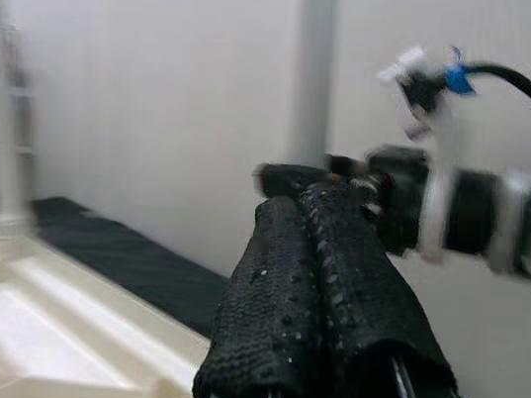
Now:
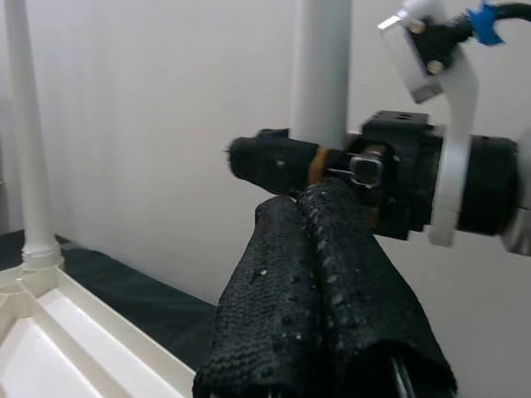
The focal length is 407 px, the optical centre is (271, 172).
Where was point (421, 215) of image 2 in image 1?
moved
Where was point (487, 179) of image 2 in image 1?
moved
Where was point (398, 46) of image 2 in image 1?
moved
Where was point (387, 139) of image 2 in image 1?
moved
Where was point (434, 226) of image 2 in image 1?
moved
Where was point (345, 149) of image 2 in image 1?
moved
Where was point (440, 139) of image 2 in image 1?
moved
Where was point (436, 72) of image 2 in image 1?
moved
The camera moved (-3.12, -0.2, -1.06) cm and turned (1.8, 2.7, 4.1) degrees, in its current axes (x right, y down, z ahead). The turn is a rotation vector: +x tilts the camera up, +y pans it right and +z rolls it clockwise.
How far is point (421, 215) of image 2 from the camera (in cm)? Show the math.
Same point in image 1: it moved, so can't triangulate
Depth ~ 21.7 cm
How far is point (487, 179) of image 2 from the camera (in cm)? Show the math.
Same point in image 1: it moved, so can't triangulate
Depth ~ 20.5 cm
